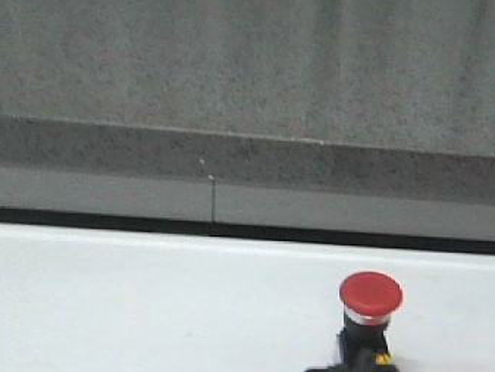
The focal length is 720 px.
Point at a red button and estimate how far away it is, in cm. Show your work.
Position in the image: (369, 293)
Edge pixels: (340, 293), (401, 293)
Apparent span = 401 - 340 = 61 px
Physical span: about 3.7 cm
Distance from the camera = focal length * physical span / apparent span = 720 * 3.7 / 61 = 43.7 cm
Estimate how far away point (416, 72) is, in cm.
67.7
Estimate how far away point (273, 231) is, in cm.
60.8
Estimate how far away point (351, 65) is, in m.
0.674
